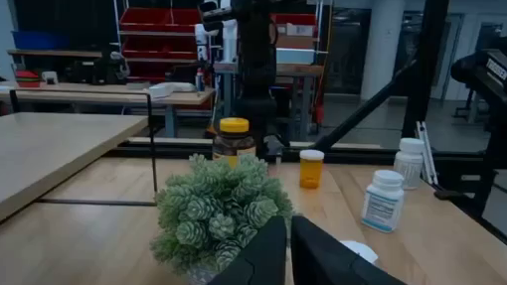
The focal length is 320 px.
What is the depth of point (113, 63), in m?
2.92
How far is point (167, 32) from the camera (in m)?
4.30
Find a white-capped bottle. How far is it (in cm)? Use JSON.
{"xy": [385, 193], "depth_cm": 46.0}
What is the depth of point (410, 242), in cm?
45.4
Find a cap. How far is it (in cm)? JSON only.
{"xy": [233, 124], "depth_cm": 51.6}
